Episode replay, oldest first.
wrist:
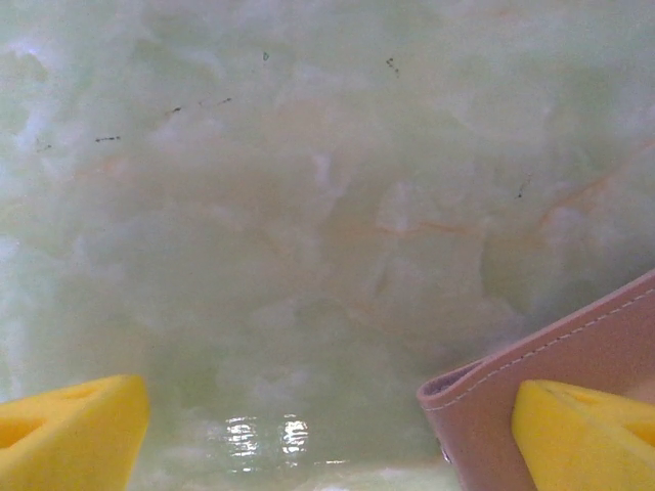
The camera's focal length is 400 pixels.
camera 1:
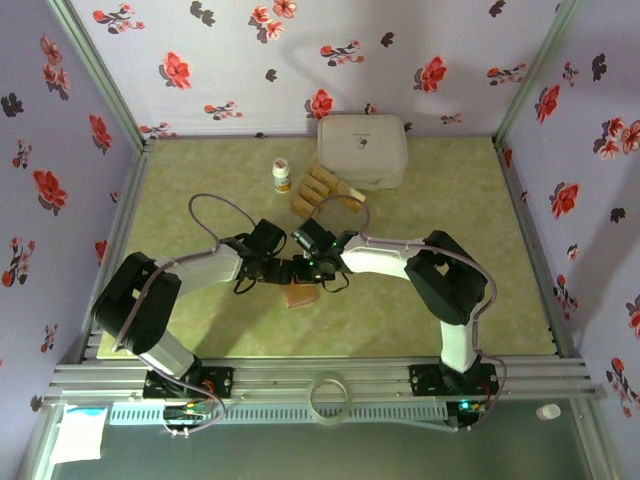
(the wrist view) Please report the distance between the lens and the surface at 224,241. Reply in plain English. The distance between the camera and the surface at 224,241 comes out to 3.7in.
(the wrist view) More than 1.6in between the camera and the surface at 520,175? yes
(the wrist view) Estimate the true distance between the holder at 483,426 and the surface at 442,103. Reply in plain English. The surface at 442,103 lies at a distance from the holder at 483,426 of about 3.0in.
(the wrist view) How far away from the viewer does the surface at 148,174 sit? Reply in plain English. The distance between the lens and the surface at 148,174 is 3.6in.
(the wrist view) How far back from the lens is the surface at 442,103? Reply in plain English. From the lens, the surface at 442,103 is about 3.7in away.
